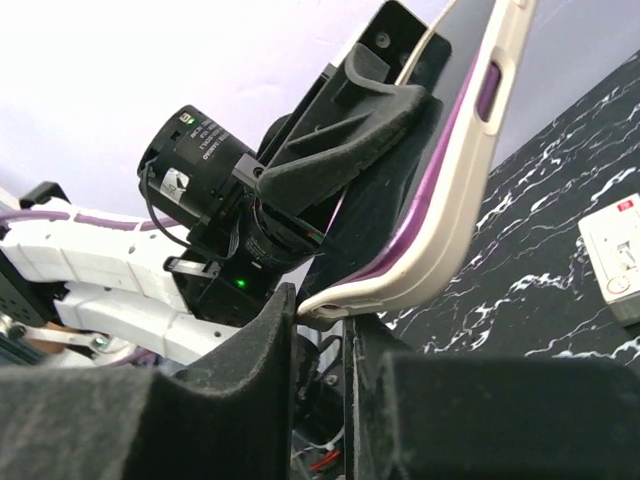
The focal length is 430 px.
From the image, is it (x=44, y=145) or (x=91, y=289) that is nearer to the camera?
(x=91, y=289)

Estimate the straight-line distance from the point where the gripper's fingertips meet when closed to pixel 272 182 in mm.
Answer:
50

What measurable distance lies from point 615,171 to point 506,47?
44.6 cm

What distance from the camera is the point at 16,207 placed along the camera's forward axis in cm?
66.1

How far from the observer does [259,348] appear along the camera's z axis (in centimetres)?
9.0

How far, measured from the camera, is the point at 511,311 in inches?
16.69

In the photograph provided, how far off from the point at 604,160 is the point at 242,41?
481 millimetres

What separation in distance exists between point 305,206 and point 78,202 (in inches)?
24.52

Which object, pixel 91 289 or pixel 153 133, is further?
pixel 153 133

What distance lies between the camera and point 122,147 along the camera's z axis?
2.124 ft

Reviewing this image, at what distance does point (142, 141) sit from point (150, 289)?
0.360 metres

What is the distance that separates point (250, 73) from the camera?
61.1cm

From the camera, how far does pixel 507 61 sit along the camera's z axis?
0.101 m

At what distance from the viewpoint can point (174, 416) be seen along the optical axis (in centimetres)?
4.1

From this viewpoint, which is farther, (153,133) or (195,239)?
(153,133)

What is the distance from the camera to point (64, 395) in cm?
3.3

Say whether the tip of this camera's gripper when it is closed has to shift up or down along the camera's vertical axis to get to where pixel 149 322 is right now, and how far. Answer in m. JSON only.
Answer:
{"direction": "down", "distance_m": 0.061}

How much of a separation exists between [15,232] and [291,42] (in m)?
0.406

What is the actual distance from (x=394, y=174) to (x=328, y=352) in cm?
50.7

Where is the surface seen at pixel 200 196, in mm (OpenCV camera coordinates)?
(-71, -26, 265)

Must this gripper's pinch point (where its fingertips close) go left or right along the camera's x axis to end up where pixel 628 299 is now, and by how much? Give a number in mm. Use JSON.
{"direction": "right", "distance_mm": 229}

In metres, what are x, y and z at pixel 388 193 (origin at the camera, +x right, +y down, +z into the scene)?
(0.018, -0.012, 0.114)

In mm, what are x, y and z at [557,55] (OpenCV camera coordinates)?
(349, -271, 614)

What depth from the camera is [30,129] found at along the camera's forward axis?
634mm

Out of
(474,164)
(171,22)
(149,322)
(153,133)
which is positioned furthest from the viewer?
(153,133)

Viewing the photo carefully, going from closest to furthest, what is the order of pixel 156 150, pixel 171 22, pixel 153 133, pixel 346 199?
pixel 346 199 → pixel 156 150 → pixel 171 22 → pixel 153 133

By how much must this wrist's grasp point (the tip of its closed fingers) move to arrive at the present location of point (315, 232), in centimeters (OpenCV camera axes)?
(-0.3, -2.2, 3.9)
